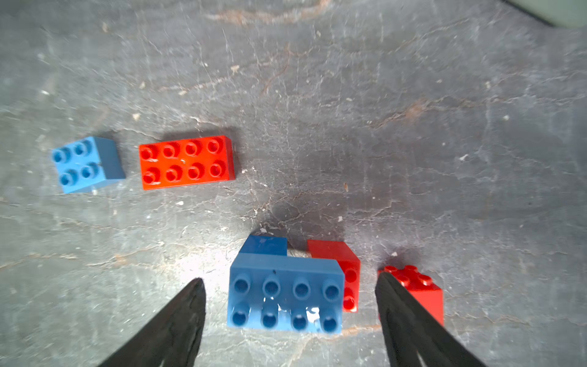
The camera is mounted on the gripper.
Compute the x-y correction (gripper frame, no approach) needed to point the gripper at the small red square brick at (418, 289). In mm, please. right: 89 mm / down: 40 mm
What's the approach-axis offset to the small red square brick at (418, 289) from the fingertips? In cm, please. around 3.3 cm
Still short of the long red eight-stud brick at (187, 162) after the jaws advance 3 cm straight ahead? yes
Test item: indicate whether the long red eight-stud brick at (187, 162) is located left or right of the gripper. left
